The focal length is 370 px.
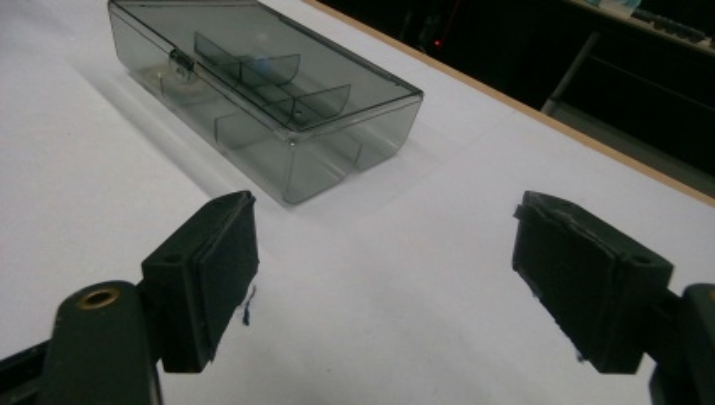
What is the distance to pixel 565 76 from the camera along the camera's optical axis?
1430mm

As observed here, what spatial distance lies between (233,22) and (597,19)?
3.200ft

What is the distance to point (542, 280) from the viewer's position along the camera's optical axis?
0.288ft

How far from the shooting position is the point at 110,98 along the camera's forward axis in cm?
24.1

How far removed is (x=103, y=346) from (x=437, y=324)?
0.475ft

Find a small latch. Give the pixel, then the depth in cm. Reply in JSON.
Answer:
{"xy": [181, 64], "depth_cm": 20.3}

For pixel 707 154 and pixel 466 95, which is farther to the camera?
pixel 707 154

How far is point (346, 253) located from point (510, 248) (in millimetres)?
106

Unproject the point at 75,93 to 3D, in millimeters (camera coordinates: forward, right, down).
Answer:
(235, -182, -70)

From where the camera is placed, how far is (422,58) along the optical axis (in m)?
0.544

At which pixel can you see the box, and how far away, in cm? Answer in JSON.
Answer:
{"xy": [262, 86], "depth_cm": 29.0}

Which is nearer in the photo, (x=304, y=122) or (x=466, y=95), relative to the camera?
(x=304, y=122)

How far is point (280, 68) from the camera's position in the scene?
29.8 centimetres

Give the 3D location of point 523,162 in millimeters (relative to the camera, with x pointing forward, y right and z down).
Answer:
(318, 145, -34)

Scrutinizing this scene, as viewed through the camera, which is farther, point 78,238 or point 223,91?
point 223,91

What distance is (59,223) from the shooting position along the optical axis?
161 mm

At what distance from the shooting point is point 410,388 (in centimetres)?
14.4

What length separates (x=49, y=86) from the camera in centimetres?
23.3

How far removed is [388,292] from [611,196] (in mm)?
249
